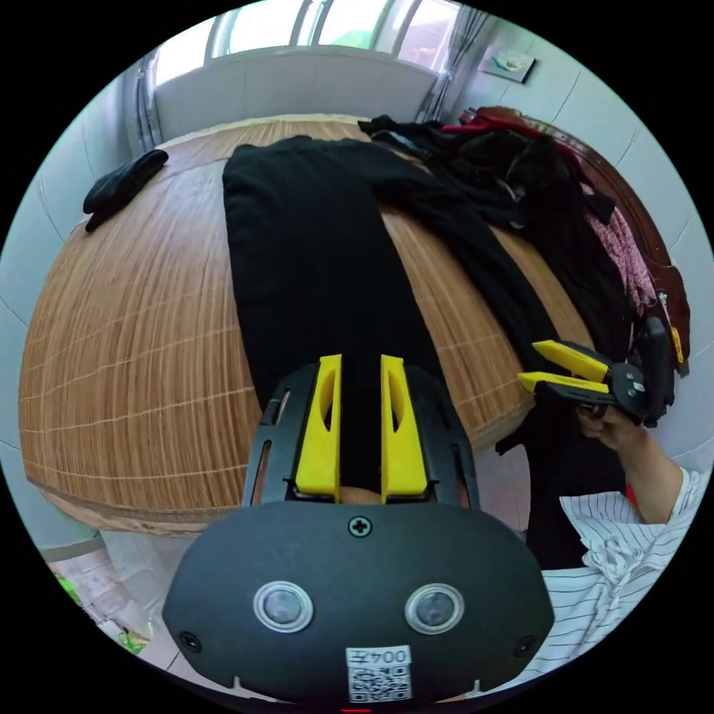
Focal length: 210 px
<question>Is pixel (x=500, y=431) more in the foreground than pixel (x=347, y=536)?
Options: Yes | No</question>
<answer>No</answer>
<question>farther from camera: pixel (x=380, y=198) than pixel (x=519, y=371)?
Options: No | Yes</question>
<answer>Yes</answer>
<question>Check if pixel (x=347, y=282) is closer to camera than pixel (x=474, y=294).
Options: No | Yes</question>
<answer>Yes</answer>
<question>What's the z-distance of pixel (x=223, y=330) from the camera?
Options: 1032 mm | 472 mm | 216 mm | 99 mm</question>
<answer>216 mm</answer>
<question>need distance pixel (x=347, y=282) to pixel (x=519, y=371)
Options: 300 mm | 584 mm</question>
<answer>300 mm</answer>
